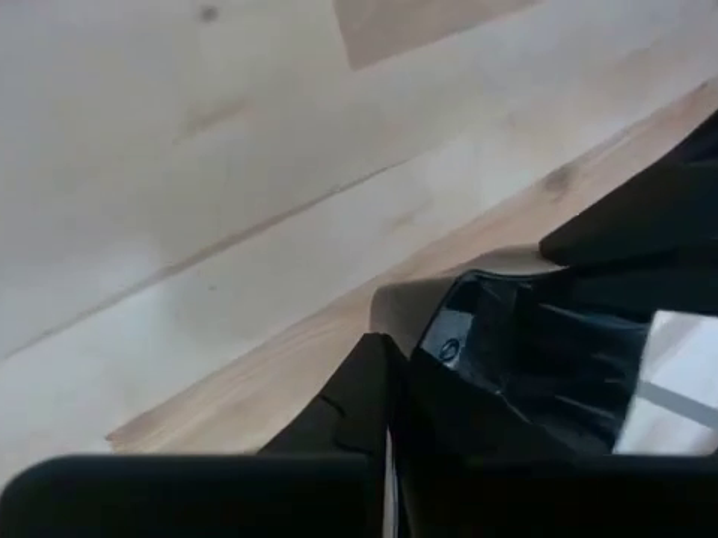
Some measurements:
camera-to-point (370, 244) distance: 22.7 centimeters
distant one of point (283, 23), point (512, 311): Point (283, 23)
measured depth of point (265, 75): 18.3 centimeters
camera range to point (377, 50): 20.8 centimeters
point (9, 269) camera range: 14.9 centimeters
3D distance between point (512, 311) and point (9, 269): 15.2 centimeters
point (148, 338) depth estimate: 17.8 centimeters
distance point (148, 338) to point (265, 75): 10.8 centimeters
